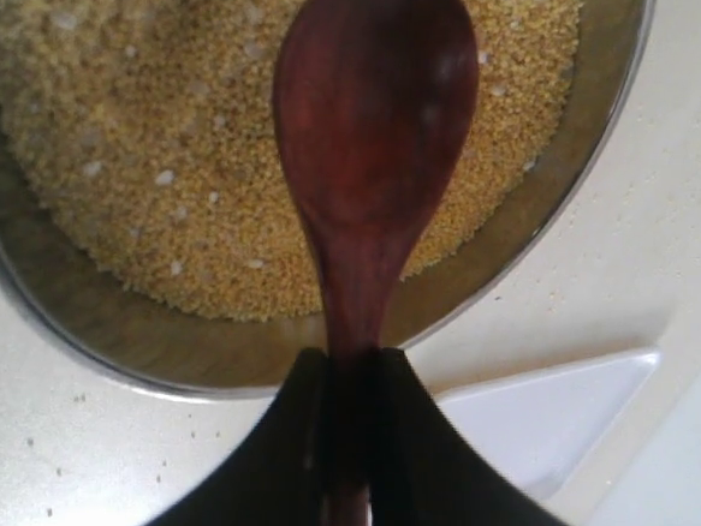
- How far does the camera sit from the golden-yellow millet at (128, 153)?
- approx. 11.5 cm
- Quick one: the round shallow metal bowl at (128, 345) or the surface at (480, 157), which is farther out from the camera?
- the surface at (480, 157)
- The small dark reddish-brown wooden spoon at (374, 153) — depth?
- approx. 10.3 cm
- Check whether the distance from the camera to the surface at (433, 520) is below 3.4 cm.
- no
